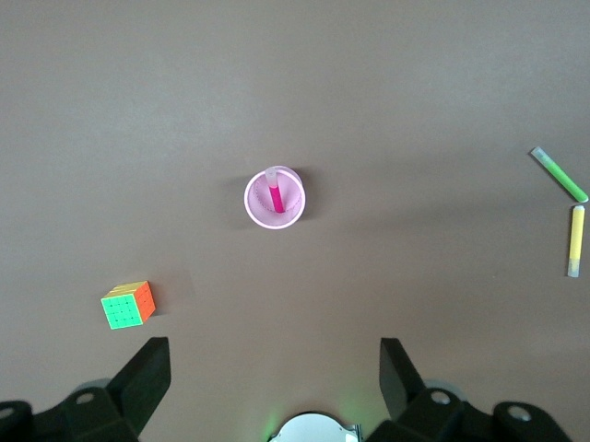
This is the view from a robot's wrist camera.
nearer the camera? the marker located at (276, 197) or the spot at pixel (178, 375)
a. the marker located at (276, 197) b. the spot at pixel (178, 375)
a
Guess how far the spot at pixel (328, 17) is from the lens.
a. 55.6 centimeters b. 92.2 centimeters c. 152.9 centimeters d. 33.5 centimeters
a
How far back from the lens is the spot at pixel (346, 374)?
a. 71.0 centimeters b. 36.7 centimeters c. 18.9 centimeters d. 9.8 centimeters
a
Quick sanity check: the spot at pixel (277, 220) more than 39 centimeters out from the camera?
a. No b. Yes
b
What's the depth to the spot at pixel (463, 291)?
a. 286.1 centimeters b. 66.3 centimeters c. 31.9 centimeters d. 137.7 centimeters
b
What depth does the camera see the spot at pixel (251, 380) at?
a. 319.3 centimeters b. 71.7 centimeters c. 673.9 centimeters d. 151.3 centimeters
b
